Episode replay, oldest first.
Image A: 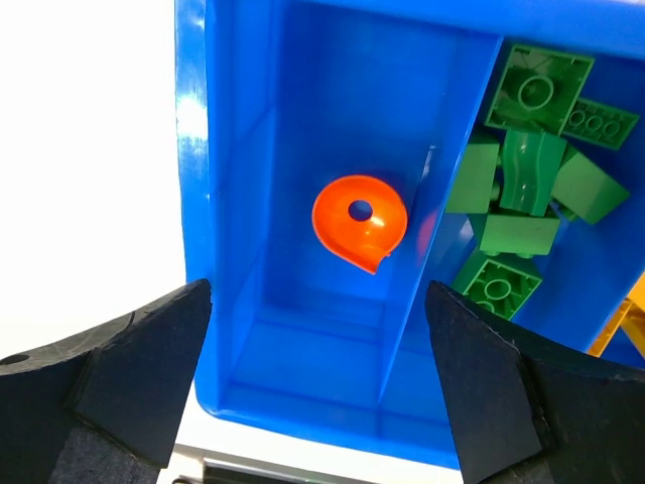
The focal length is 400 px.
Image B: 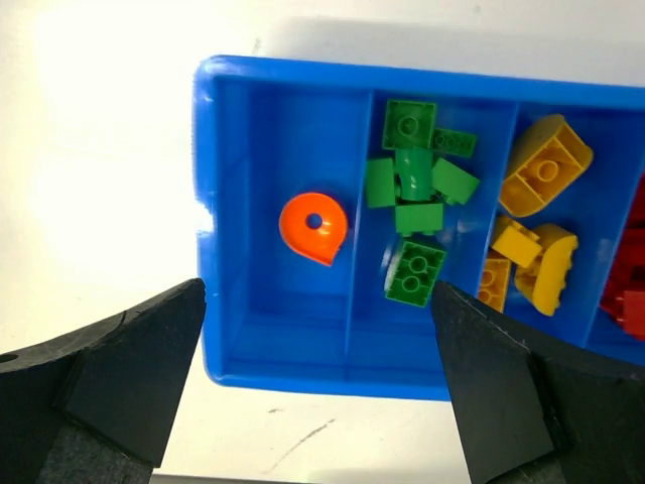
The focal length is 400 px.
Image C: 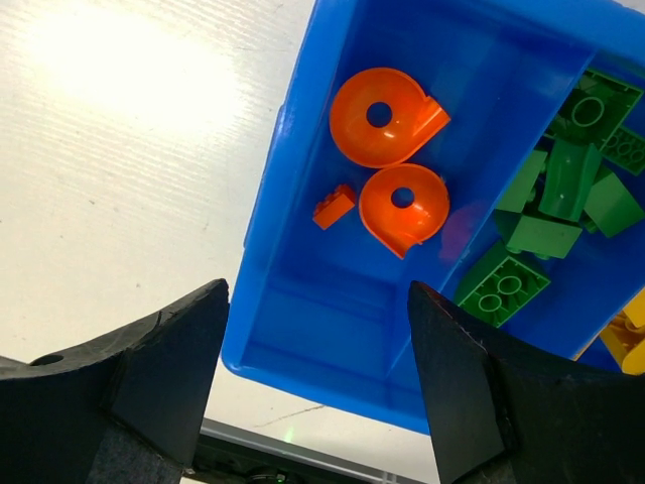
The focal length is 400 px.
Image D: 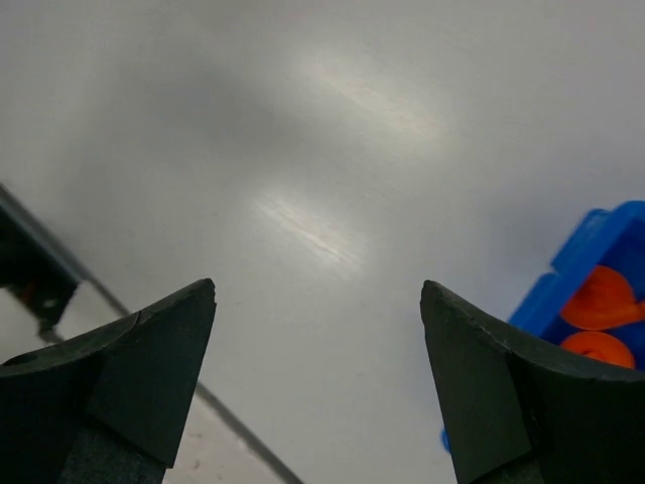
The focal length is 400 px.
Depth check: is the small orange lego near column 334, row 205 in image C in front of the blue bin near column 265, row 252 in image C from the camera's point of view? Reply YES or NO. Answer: NO.
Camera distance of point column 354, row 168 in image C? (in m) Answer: Approximately 0.223 m.
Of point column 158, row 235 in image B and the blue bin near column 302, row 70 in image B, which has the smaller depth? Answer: The blue bin near column 302, row 70 in image B, I think.
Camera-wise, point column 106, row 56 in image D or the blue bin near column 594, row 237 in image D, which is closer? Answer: The closer one is the blue bin near column 594, row 237 in image D.
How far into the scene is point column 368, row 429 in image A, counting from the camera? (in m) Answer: 0.196 m from the camera.
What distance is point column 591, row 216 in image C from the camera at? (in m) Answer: 0.190 m, roughly.
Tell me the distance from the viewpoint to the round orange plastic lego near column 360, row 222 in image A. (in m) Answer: It's about 0.207 m away.
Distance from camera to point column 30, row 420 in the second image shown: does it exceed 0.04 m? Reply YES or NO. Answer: YES.
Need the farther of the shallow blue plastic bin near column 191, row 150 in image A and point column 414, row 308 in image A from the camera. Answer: Point column 414, row 308 in image A, I'd say.
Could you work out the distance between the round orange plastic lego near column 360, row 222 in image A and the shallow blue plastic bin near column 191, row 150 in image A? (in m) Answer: It's about 0.103 m.
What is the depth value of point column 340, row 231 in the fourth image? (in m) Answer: 0.371 m.
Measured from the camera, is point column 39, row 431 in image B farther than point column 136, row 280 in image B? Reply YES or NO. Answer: NO.
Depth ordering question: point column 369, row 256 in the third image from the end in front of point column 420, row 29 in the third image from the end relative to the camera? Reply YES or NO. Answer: NO.
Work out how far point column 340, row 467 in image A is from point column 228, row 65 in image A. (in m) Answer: Straight line: 0.355 m.
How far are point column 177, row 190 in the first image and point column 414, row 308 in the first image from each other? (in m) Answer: Close to 0.159 m.
